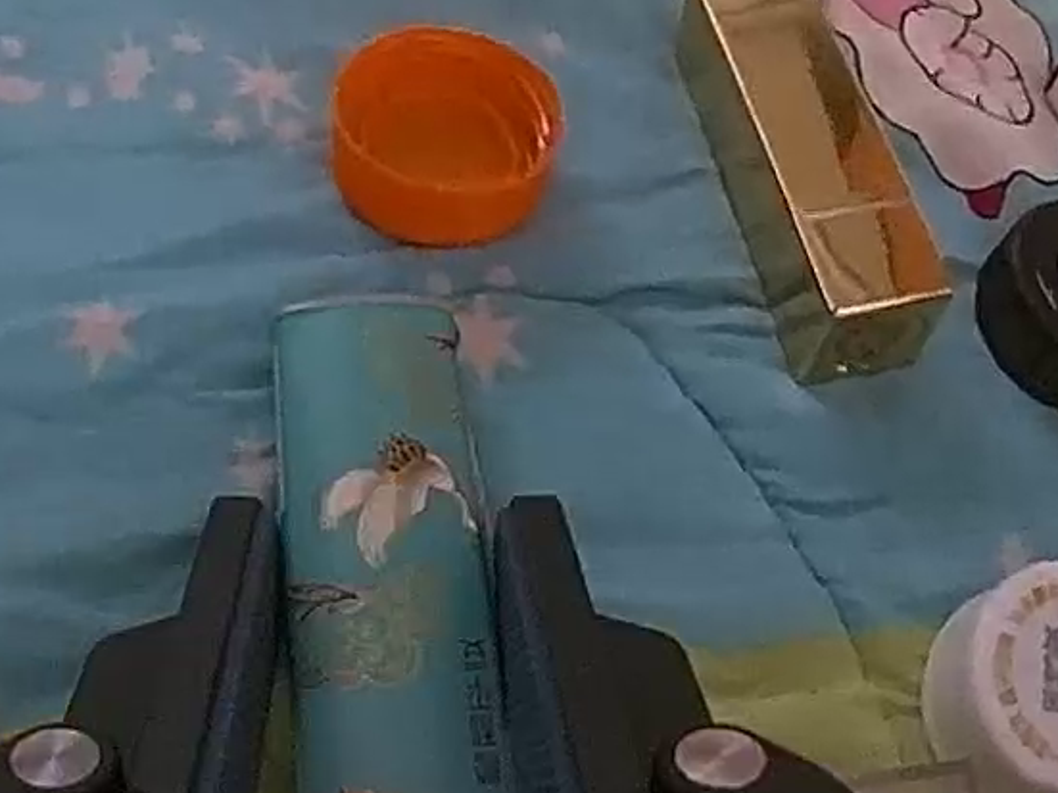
To end up at the orange cap @ <440, 121>, should the gold box @ <813, 181> be nudged left or right?
(A) left
(B) right

(A)

Is the orange cap @ <440, 121> too broad to fit between fingers with a 1.6 cm opening?
(A) No
(B) Yes

(B)

